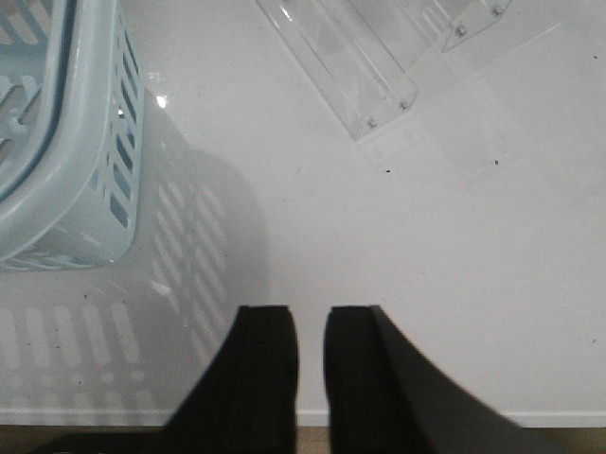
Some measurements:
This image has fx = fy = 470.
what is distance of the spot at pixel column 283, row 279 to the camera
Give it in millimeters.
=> 345
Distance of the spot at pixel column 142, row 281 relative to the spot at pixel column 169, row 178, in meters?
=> 0.081
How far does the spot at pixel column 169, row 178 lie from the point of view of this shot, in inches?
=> 14.3
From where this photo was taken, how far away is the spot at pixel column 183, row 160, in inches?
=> 14.4
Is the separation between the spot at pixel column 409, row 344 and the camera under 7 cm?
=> no
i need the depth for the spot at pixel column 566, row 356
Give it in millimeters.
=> 337
